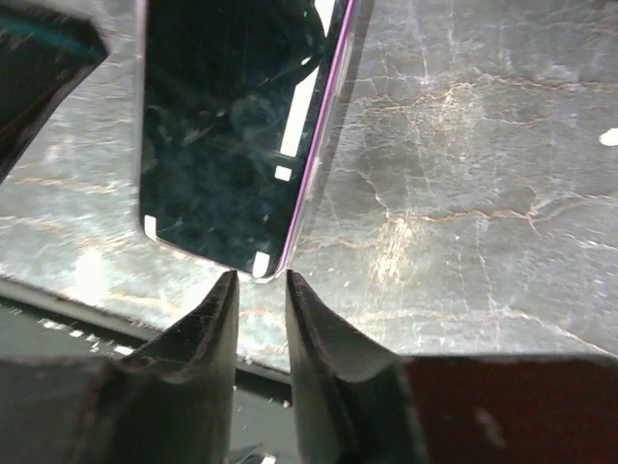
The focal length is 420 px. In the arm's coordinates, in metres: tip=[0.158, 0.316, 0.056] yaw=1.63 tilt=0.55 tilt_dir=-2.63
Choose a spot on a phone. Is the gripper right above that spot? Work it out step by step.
Phone: at (247, 57)
Where the gripper would land: (279, 250)
Offset right in the image ≈ -0.010 m
Offset up in the image ≈ 0.075 m
Image right, in the arm's axes = (cos(yaw), sin(yaw)) = (cos(1.63), sin(1.63)) = (-0.059, 0.998)
Image up, in the arm's axes = (-sin(yaw), cos(yaw)) = (-0.998, -0.059)
Move = offset right · image right + offset up · image up = -0.010 · (-0.059, 0.998) + 0.075 · (-0.998, -0.059) = (-0.074, -0.014) m
Goal = tip + move = (0.158, 0.316) + (-0.074, -0.014) = (0.084, 0.302) m
Length of the move = √((-0.074)² + (-0.014)²) = 0.075 m
Lined up (within 0.02 m)? 0.075 ≥ 0.02, so no
